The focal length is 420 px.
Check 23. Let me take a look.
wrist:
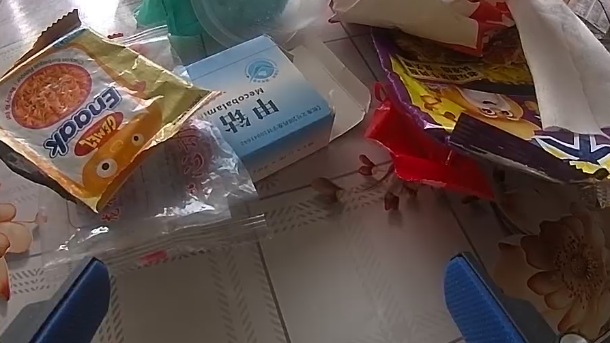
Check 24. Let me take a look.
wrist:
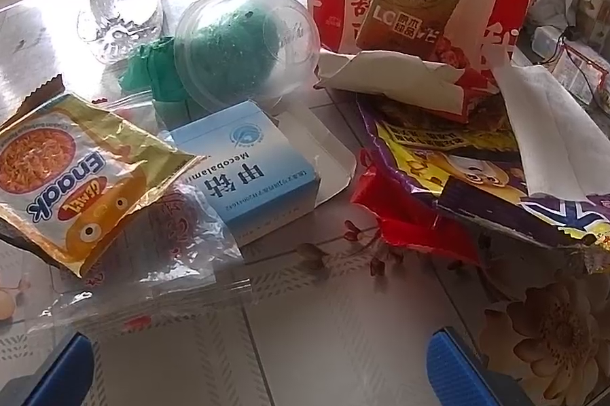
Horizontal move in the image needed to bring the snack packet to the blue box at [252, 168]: right.
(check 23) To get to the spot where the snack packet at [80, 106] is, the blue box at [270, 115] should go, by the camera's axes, 9 cm left, 0 cm up and 2 cm back.
